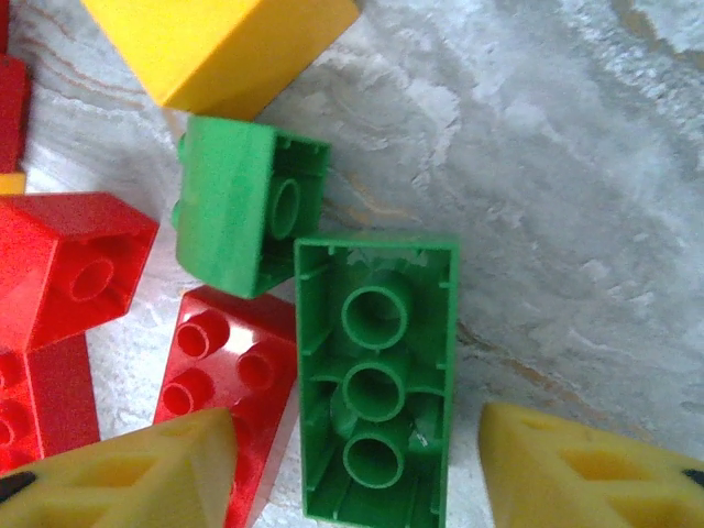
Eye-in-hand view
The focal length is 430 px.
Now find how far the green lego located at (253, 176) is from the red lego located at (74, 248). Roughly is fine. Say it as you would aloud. five centimetres
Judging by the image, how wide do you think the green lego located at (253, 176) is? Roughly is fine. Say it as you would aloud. three centimetres
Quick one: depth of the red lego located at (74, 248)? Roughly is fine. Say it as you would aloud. ten centimetres
